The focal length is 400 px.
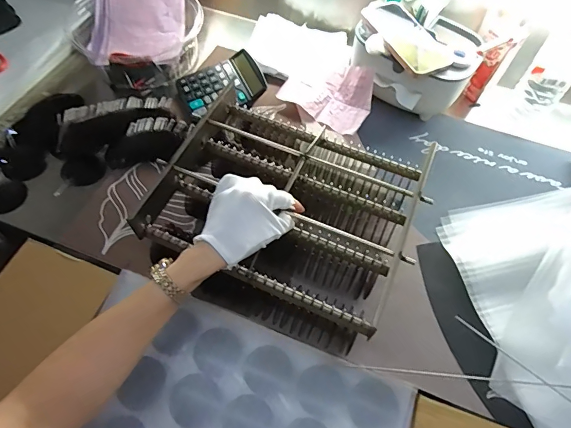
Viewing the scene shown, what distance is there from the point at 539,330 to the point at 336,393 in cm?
25.9

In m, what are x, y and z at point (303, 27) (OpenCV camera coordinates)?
(0.035, -0.370, 0.792)

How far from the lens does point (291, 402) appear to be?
0.485 m

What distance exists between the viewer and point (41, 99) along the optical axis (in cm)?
69.5

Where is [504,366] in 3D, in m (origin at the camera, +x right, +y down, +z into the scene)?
(0.265, 0.183, 0.481)

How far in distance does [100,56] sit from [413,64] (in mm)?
569

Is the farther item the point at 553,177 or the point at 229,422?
the point at 553,177

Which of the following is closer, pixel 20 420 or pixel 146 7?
pixel 20 420

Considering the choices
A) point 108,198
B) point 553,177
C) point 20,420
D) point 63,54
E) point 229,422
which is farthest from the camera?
point 63,54

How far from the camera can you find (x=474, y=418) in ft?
1.533

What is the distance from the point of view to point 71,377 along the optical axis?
36.1 centimetres

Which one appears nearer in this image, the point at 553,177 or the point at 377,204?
the point at 377,204

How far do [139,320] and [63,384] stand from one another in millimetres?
81

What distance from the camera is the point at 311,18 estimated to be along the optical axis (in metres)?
0.825

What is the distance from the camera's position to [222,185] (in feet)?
1.537

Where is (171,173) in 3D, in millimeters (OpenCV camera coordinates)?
(-140, -49, 488)

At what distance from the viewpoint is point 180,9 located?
0.751 meters

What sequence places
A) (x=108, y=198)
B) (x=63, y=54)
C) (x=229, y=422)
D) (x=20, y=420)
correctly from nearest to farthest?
(x=20, y=420)
(x=229, y=422)
(x=108, y=198)
(x=63, y=54)

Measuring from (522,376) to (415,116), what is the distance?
1.456ft

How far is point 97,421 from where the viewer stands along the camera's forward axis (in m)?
0.459

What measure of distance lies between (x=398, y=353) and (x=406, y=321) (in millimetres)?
42

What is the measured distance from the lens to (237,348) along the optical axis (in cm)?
50.6

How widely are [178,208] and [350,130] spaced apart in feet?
1.019
